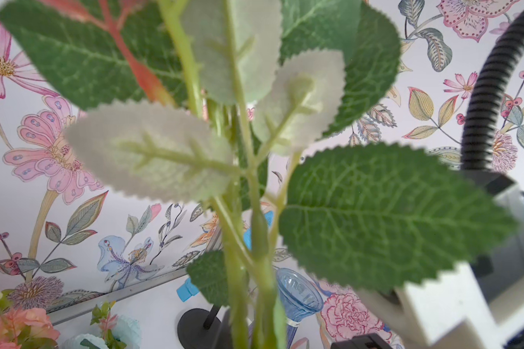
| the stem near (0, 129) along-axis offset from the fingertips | 21.3 centimeters |
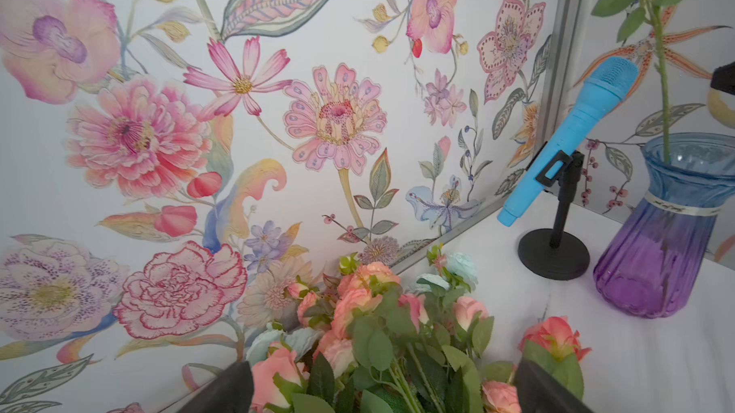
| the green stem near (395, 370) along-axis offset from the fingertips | 14.9 centimeters |
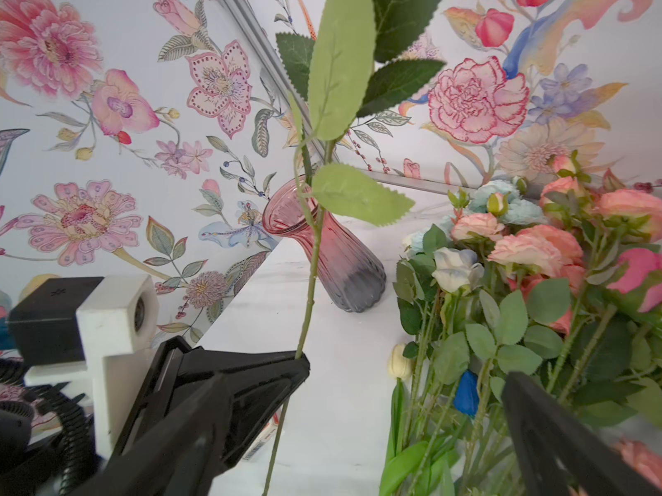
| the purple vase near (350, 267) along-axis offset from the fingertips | 28.7 centimeters |
